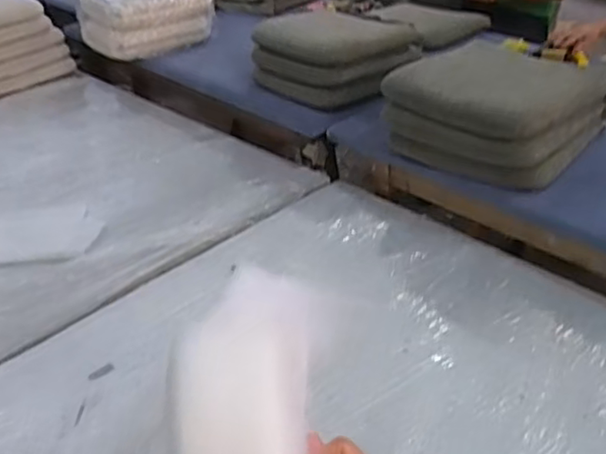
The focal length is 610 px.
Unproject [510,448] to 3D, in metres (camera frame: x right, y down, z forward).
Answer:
(0.347, 0.370, 0.981)

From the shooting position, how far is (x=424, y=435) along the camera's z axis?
3.331 feet

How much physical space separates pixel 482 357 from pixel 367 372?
226 millimetres

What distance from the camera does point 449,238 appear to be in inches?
57.67

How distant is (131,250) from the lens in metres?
1.582

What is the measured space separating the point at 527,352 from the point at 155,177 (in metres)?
1.252

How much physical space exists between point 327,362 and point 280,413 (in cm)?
81.5

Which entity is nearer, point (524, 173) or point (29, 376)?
point (29, 376)

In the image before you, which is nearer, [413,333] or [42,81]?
[413,333]

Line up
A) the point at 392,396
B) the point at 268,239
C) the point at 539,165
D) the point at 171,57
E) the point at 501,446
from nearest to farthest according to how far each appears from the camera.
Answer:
the point at 501,446 < the point at 392,396 < the point at 539,165 < the point at 268,239 < the point at 171,57

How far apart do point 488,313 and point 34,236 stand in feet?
3.797

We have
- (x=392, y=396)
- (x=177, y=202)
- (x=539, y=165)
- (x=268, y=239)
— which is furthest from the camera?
(x=177, y=202)

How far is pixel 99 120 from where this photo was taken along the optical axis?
2.341m

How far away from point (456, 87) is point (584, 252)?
47.6cm

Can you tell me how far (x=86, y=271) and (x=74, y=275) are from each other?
27 mm

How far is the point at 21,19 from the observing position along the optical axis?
2.600 meters

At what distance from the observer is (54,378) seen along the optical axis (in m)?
1.216

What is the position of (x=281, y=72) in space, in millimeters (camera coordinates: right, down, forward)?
(-63, -487, 1973)

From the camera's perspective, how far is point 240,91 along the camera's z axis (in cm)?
212.5

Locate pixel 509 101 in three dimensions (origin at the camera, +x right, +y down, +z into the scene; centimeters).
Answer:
(45.3, -27.3, 131.2)

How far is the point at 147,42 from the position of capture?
2.395 metres

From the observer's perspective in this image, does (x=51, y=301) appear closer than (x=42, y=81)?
Yes

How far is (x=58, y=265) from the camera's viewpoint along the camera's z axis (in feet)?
5.048
